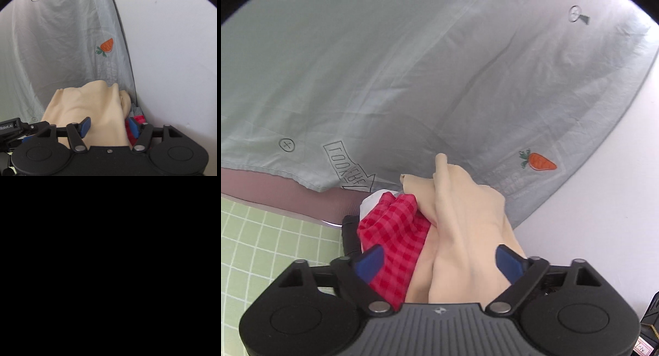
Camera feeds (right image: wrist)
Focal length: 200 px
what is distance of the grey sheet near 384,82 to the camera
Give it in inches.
~7.7 inches
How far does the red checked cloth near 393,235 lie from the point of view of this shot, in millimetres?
~151 millimetres
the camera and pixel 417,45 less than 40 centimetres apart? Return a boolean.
true
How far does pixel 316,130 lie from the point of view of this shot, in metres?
~0.231 metres
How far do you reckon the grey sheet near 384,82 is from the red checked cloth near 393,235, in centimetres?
~16.8 centimetres
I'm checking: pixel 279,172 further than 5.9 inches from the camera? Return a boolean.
true
